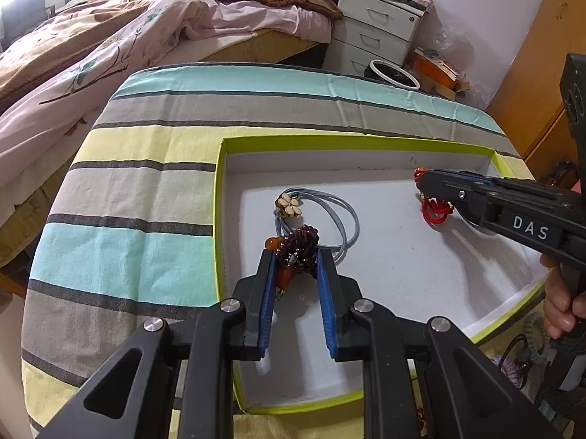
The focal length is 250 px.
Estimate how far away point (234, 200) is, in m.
0.161
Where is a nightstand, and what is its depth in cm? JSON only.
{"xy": [378, 27], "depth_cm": 95.7}
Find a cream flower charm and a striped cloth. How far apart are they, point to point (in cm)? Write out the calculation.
Cream flower charm: pixel (288, 205), depth ≈ 15.2 cm
Striped cloth: pixel (125, 251), depth ≈ 12.2 cm
Offset across the image ≈ 10.0 cm
Depth offset = 15.2 − 12.2 = 3.0 cm
Total distance = √(offset across the image² + depth offset²) = √(10.0² + 3.0²) = 10.4 cm
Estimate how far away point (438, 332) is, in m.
0.058
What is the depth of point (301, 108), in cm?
24.0
